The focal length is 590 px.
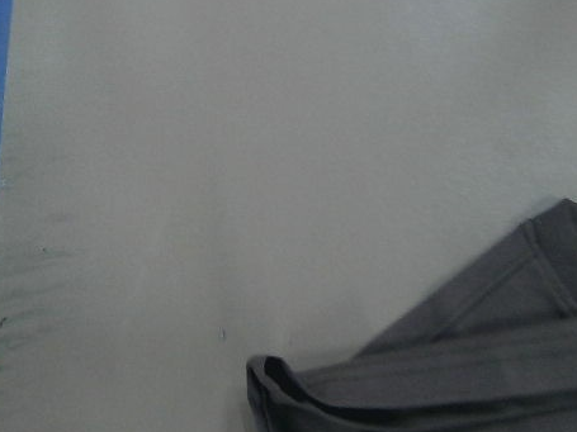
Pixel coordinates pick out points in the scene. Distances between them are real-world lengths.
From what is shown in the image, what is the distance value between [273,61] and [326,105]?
0.121ft

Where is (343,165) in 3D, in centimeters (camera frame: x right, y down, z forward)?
(2.6, -2.4, 27.7)

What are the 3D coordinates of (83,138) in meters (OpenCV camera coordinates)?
(-0.099, -0.037, 0.283)

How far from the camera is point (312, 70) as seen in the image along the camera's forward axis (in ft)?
0.966

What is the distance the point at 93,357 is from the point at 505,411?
171mm

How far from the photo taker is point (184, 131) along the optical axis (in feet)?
0.932

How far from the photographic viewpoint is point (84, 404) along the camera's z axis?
24.3 cm

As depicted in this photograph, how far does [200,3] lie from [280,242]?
138mm

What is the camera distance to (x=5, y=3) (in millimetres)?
310

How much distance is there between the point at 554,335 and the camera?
9.71 inches

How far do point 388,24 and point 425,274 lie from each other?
132mm

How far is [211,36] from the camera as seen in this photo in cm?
30.2

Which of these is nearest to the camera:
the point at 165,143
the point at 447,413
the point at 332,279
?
the point at 447,413

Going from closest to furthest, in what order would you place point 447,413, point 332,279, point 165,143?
point 447,413, point 332,279, point 165,143

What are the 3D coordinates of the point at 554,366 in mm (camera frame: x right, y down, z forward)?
(109, 62, 243)

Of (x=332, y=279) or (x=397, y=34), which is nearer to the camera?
(x=332, y=279)

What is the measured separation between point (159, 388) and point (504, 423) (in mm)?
140

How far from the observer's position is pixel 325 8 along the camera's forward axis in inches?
12.08

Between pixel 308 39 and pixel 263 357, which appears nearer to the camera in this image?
pixel 263 357

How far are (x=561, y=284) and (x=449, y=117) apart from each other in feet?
0.302

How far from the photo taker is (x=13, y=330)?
25.4cm

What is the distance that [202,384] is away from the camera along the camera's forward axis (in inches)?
9.66

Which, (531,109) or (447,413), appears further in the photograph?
(531,109)
